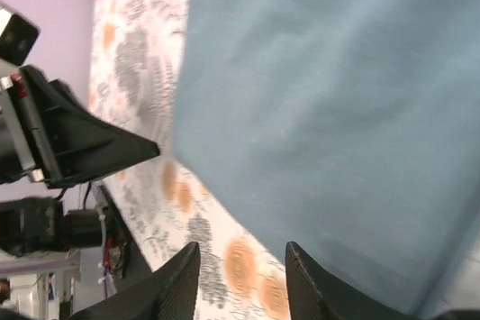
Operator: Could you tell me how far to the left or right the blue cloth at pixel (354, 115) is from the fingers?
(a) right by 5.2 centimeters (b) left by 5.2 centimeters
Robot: (a)
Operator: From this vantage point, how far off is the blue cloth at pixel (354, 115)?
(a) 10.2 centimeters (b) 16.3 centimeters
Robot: (b)
